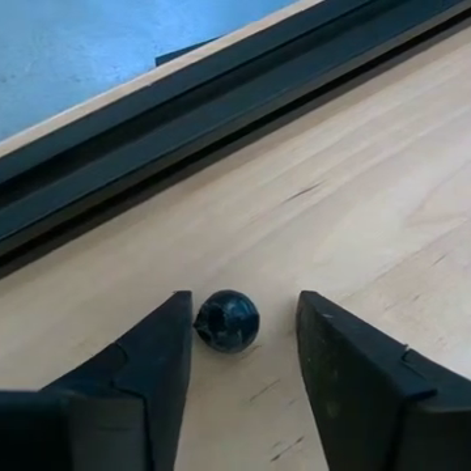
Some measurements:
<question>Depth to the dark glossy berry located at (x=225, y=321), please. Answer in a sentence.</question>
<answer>The depth of the dark glossy berry located at (x=225, y=321) is 9.7 cm.</answer>
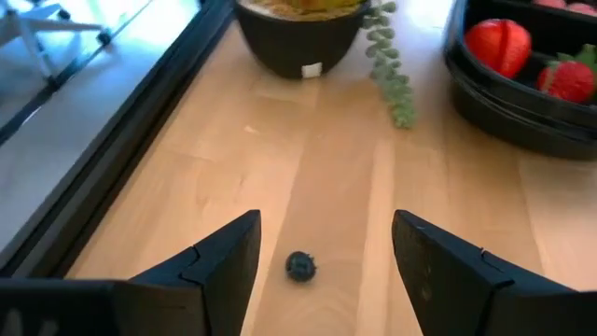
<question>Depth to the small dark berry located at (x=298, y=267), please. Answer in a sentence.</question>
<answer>The depth of the small dark berry located at (x=298, y=267) is 15.0 cm.</answer>
